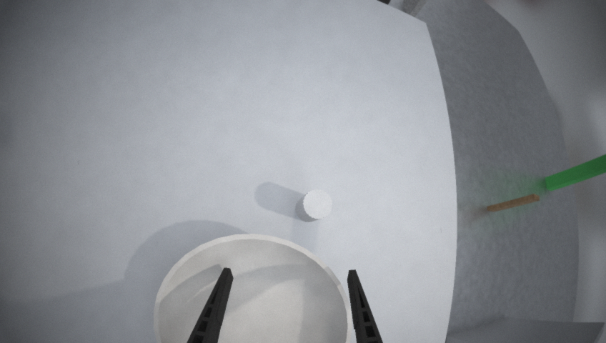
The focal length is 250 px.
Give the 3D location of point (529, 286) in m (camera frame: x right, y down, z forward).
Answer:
(2.041, 1.032, 1.365)

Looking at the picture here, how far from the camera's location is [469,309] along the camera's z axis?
45.85 inches

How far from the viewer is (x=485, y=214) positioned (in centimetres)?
139.6

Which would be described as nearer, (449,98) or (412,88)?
(412,88)

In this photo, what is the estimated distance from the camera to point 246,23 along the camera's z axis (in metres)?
0.210

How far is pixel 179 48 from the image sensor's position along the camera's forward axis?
185 millimetres

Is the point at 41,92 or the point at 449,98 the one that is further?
the point at 449,98

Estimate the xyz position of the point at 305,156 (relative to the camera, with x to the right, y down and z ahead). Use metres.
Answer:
(0.002, -0.011, 0.183)

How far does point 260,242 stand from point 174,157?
8.7cm

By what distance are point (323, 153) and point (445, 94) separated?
1885mm

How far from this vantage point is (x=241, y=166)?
17.0cm

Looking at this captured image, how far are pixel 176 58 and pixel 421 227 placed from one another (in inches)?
10.17

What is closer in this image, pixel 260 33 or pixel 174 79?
pixel 174 79

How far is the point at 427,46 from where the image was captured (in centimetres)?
27.2

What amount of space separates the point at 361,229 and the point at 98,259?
0.197 m

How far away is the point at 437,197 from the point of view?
8.00 inches

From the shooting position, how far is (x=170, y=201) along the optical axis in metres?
0.151
